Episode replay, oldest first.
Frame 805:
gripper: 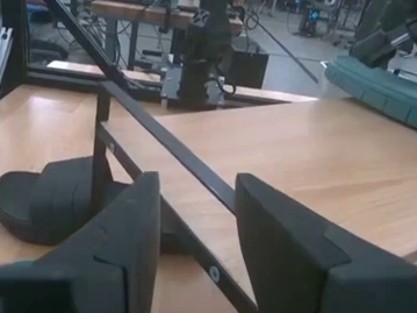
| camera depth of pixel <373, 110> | 0.421 m. |
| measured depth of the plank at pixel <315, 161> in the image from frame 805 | 0.291 m. |
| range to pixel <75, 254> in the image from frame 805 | 0.060 m. |
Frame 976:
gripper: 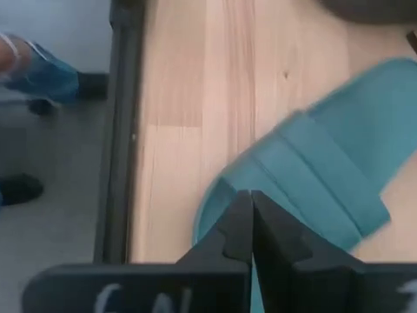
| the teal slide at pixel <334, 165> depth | 0.174 m. |
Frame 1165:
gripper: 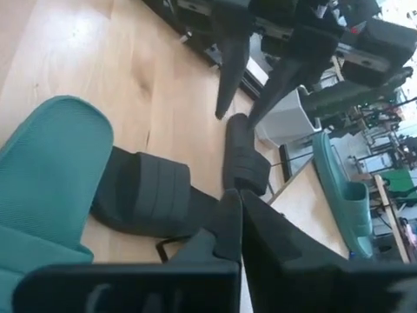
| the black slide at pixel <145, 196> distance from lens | 0.308 m. |
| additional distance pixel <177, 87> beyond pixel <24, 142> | 0.259 m. |
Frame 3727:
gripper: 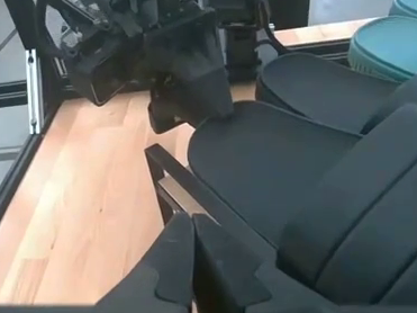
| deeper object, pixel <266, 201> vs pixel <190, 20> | Pixel <190, 20>. |
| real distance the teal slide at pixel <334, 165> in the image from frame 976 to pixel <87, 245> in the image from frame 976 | 0.939 m. |
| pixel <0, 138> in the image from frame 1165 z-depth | 0.260 m. |
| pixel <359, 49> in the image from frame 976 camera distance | 0.255 m. |
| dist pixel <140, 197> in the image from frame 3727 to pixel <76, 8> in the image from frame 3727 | 0.256 m. |
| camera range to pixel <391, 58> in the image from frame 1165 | 0.191 m. |
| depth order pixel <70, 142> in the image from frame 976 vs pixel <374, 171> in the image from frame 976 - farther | Pixel <70, 142> in the image from frame 976. |
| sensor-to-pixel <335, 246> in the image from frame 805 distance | 0.071 m. |
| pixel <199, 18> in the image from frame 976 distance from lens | 0.250 m. |
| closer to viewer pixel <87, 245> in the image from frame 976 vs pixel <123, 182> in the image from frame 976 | Pixel <123, 182> in the image from frame 976. |
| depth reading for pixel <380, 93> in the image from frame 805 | 0.413 m. |
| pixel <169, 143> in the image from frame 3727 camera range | 0.555 m. |
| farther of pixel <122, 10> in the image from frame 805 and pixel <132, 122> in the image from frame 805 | Pixel <122, 10> in the image from frame 805. |
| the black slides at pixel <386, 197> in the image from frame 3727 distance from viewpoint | 0.155 m. |
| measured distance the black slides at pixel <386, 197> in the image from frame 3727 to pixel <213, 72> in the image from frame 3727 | 0.150 m. |
